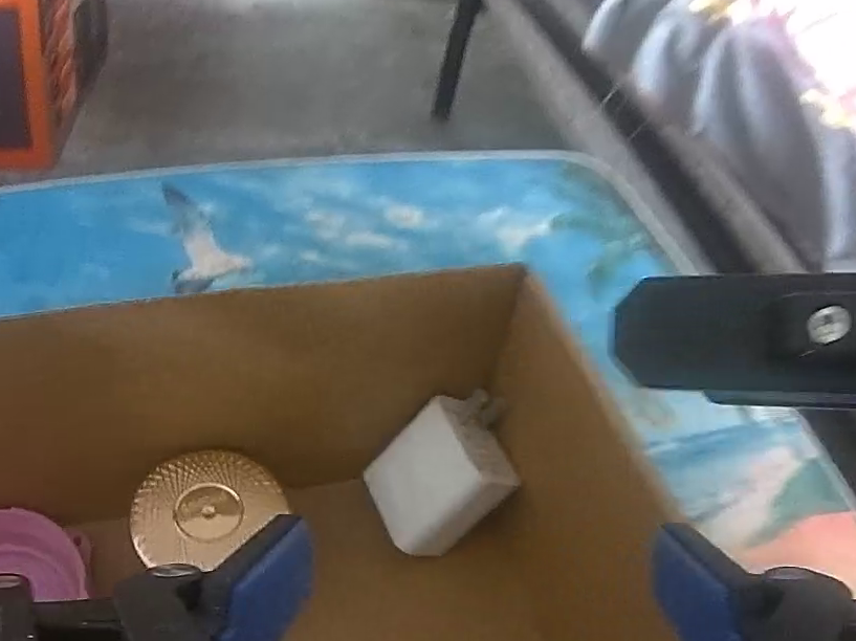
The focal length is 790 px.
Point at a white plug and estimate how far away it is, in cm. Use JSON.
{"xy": [442, 470], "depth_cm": 29.8}
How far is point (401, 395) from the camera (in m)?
0.307
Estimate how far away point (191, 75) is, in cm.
141.0
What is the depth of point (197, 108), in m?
1.333
